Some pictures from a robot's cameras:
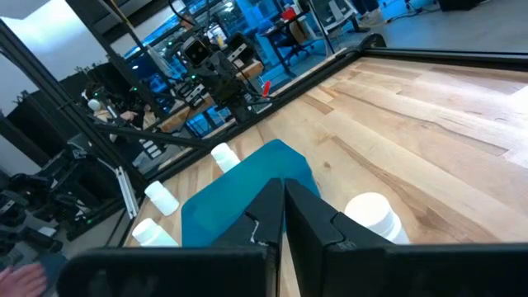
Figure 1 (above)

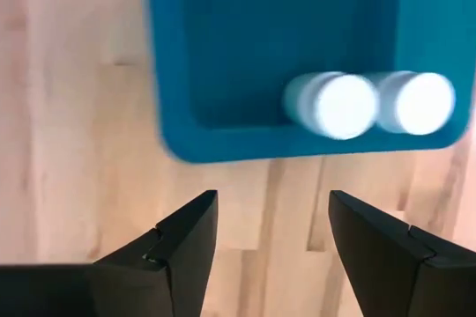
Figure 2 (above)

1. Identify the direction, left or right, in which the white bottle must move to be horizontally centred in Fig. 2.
left
